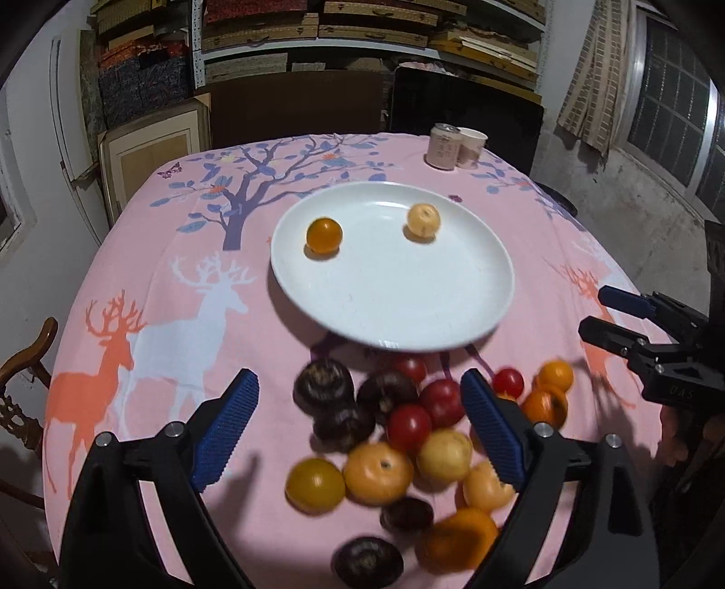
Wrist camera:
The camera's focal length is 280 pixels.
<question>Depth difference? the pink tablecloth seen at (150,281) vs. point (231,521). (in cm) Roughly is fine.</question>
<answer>12</answer>
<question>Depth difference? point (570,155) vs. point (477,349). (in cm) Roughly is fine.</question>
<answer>90</answer>
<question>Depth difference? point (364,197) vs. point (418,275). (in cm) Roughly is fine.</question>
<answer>7</answer>
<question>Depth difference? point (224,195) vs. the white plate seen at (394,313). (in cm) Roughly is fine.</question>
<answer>13</answer>
